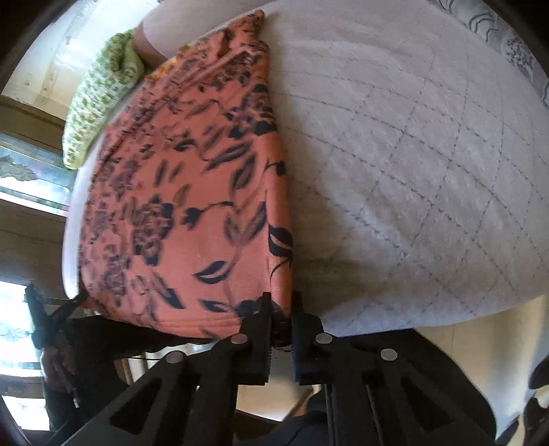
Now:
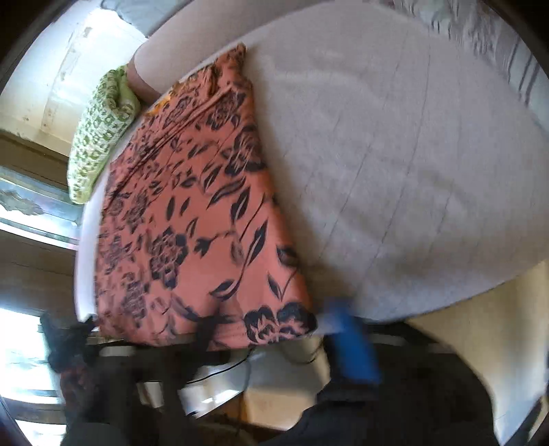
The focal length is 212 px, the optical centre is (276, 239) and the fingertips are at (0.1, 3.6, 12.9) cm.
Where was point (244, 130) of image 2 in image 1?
[253, 91]
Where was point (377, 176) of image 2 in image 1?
[412, 164]
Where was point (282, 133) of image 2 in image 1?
[300, 100]
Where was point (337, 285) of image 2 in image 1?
[354, 286]
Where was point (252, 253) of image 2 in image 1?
[251, 231]
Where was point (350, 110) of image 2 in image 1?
[381, 86]
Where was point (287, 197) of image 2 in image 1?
[302, 172]
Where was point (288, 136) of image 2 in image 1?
[306, 104]
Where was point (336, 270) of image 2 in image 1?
[355, 268]
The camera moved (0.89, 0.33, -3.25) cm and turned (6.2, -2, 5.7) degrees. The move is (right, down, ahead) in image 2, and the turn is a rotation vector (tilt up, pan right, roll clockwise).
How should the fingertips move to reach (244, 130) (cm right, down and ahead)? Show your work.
Match in image 1: (253, 91)
Lens distortion: too large to triangulate
Depth by eye ~ 21.2 cm
Right of the camera ~ -3.6 cm
Down from the camera ~ -12.2 cm
Offset = (right, down, depth) - fingertips = (-3.6, -12.2, 21.2) - (0.1, 3.6, 12.9) = (-3.7, -15.8, 8.3) cm
If I closed now, would that point be between the fingertips? no
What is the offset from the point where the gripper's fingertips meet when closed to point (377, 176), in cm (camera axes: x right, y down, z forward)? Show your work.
Match in image 1: (412, 164)
Lens distortion: too large to triangulate
Depth by eye ~ 14.1 cm
Right of the camera ~ 7.6 cm
Down from the camera ~ -4.8 cm
Offset = (right, down, depth) - fingertips = (7.6, -4.8, 14.1) - (0.1, 3.6, 12.9) = (7.5, -8.4, 1.2) cm
If I closed now, would that point be between the fingertips? no
